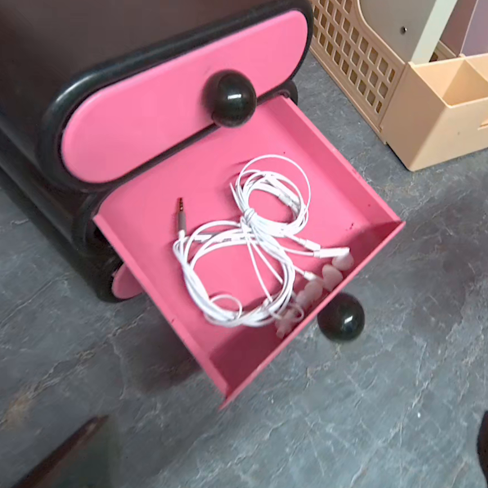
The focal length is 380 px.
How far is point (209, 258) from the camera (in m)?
0.252
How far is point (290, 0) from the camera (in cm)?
23.9
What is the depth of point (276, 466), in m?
0.252
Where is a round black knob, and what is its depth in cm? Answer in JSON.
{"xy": [231, 92], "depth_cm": 20.9}
